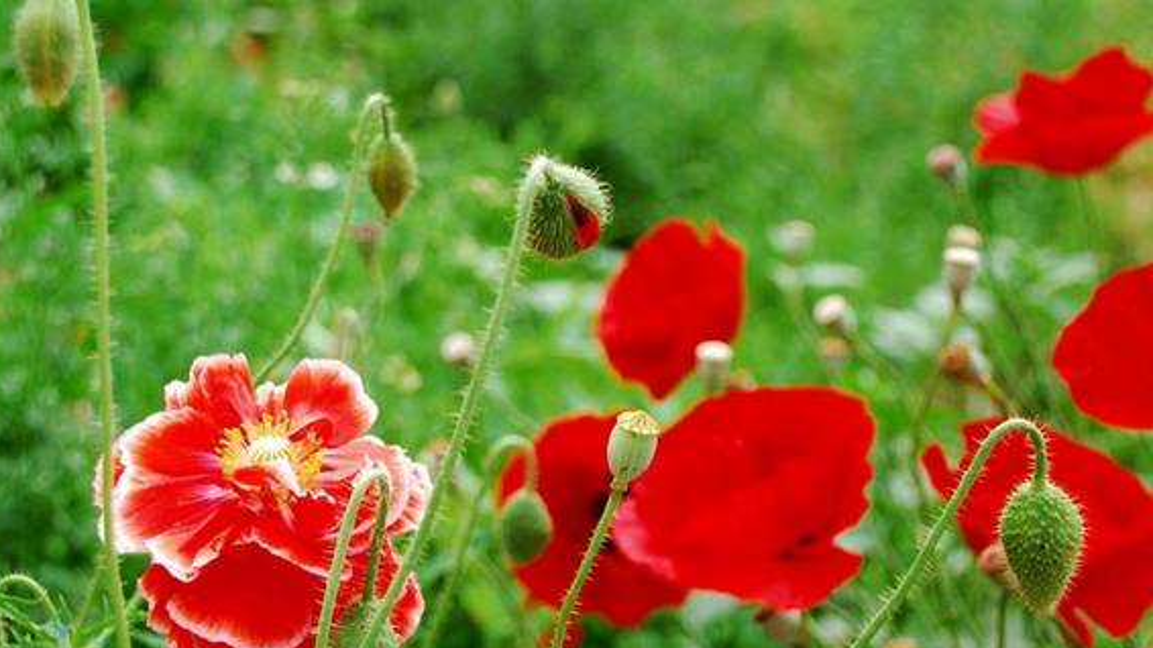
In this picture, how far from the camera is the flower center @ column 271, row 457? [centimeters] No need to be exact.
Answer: 74 cm
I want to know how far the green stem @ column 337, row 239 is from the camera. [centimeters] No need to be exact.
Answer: 78 cm
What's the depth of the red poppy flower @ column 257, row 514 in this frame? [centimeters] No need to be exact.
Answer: 72 cm
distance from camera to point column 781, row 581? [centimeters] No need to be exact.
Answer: 86 cm
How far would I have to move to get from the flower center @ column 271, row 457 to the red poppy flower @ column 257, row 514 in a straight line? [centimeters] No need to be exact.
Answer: 2 cm
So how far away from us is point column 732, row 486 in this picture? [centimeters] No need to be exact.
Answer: 89 cm
